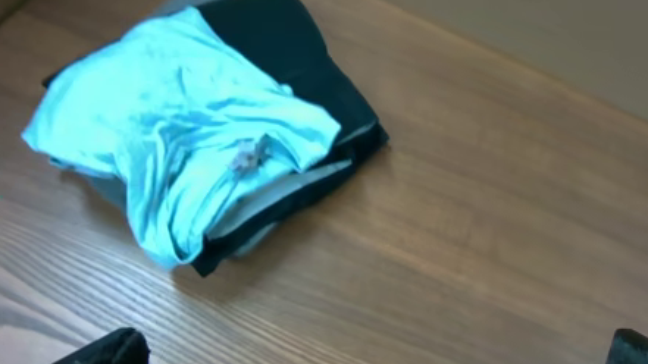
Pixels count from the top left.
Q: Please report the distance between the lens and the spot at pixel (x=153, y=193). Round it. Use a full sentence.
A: The range from the camera to the spot at pixel (x=153, y=193) is 43cm.
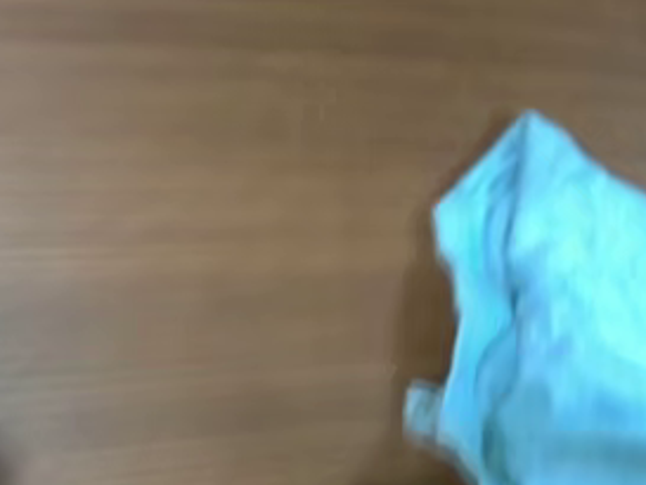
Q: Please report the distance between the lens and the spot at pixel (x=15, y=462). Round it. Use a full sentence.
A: The range from the camera to the spot at pixel (x=15, y=462) is 25cm.
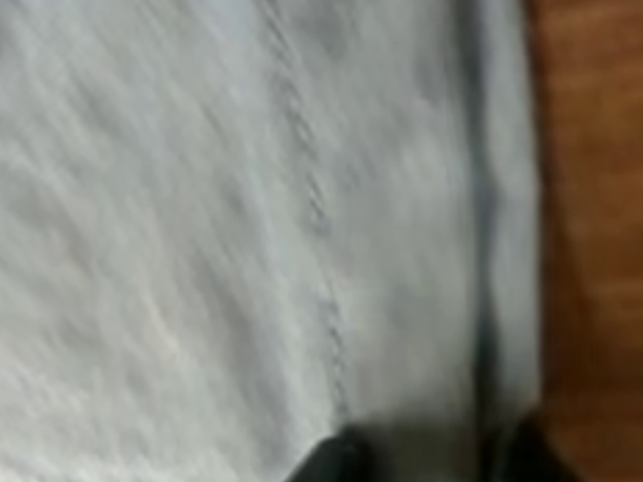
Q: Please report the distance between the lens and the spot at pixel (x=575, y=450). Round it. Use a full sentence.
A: The range from the camera to the spot at pixel (x=575, y=450) is 9cm.
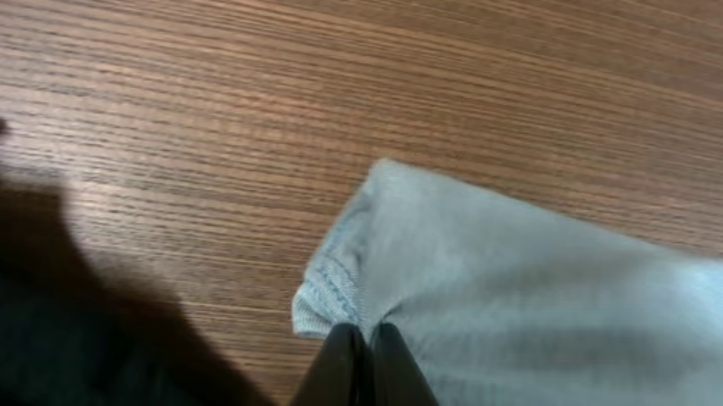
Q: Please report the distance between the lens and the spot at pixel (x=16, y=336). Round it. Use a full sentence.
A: The range from the camera to the spot at pixel (x=16, y=336) is 11cm.
